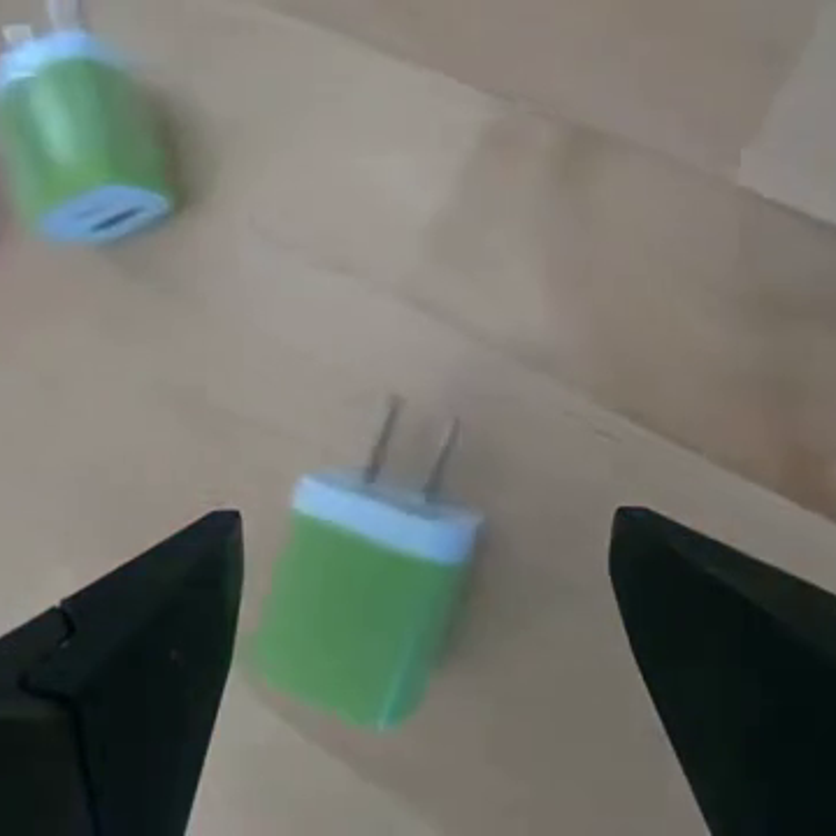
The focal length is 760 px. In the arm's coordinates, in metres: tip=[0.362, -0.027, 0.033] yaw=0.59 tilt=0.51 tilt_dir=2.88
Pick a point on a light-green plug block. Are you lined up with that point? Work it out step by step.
Light-green plug block: pixel (368, 591)
Where the gripper would land: (498, 512)
Offset right in the picture ~ -0.018 m
Offset up in the picture ~ -0.011 m
Picture right, in the arm's axes = (cos(yaw), sin(yaw)) = (cos(0.59), sin(0.59)) = (0.831, 0.556)
Picture up, in the arm's axes = (-sin(yaw), cos(yaw)) = (-0.556, 0.831)
Move = offset right * picture right + offset up * picture up = -0.018 * (0.831, 0.556) + (-0.011) * (-0.556, 0.831) = (-0.009, -0.019) m
Goal = tip + move = (0.362, -0.027) + (-0.009, -0.019) = (0.353, -0.046) m
Distance to move = sqrt((-0.009)**2 + (-0.019)**2) = 0.021 m
Lined up (within 0.02 m)? 0.021 >= 0.02, so no
